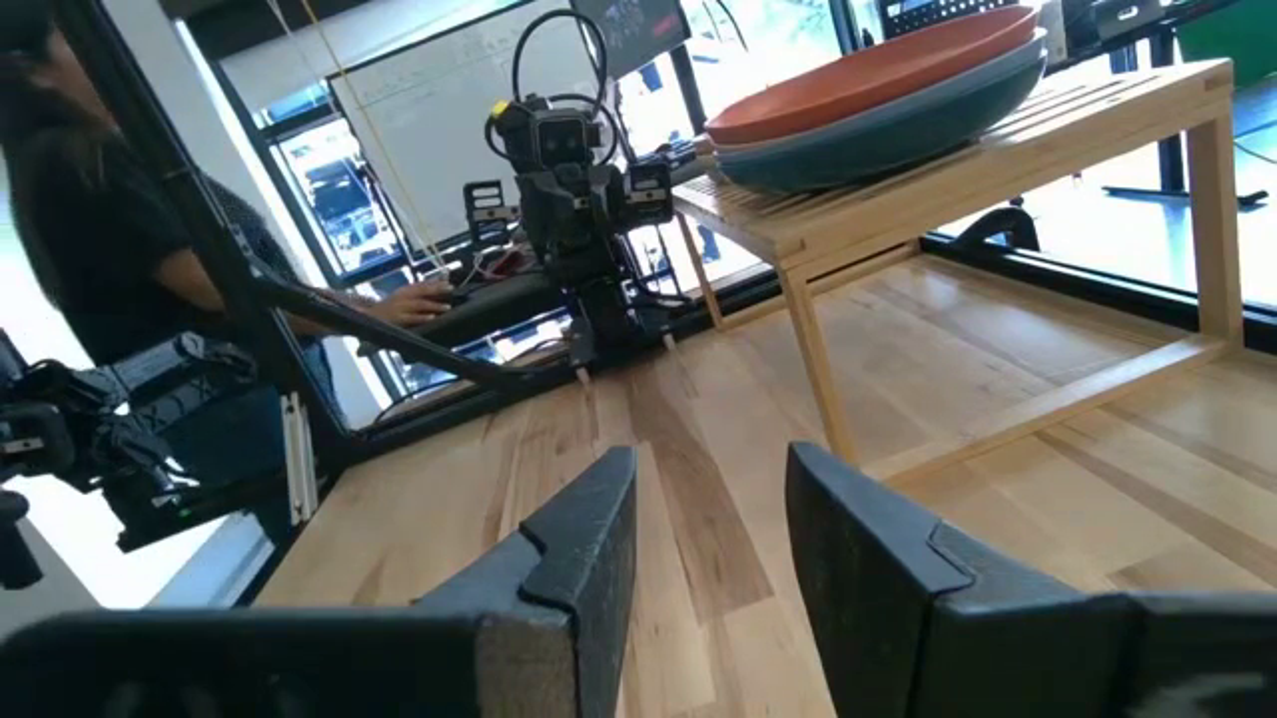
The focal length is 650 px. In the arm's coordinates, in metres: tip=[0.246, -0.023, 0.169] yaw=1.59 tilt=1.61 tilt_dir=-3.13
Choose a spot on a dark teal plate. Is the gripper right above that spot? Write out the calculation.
Dark teal plate: pixel (849, 160)
Where the gripper would land: below the picture
Error right in the picture ≈ 0.101 m
Error up in the picture ≈ 0.250 m
Picture right, in the arm's axes = (cos(yaw), sin(yaw)) = (cos(1.59), sin(1.59)) = (-0.019, 1.000)
Picture up, in the arm's axes = (-sin(yaw), cos(yaw)) = (-1.000, -0.019)
Move = error right · picture right + error up · picture up = 0.101 · (-0.019, 1.000) + 0.250 · (-1.000, -0.019) = (-0.252, 0.096) m
Goal = tip + move = (0.246, -0.023) + (-0.252, 0.096) = (-0.006, 0.073) m
Length of the move = √((-0.252)² + 0.096²) = 0.270 m
Lined up (within 0.02 m)? 0.270 ≥ 0.02, so no
